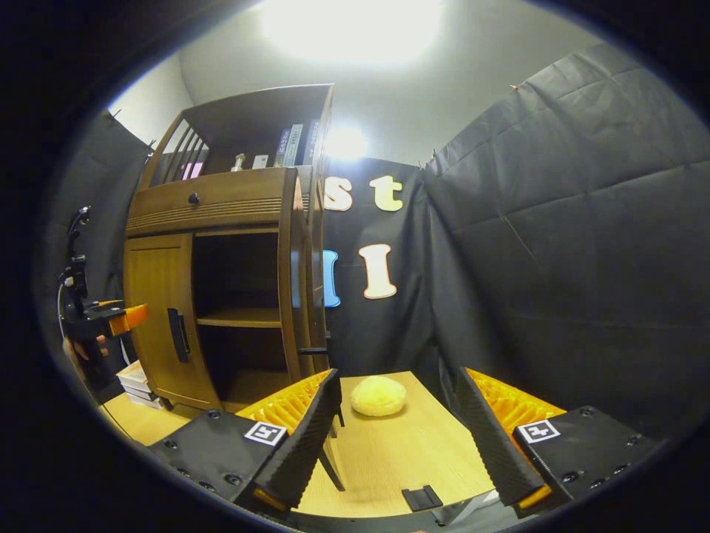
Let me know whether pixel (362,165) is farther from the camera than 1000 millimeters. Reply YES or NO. NO
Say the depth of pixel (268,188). I'd say 186 millimeters.
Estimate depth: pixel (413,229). 571 millimeters from the camera.
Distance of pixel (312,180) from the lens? 199 millimeters.
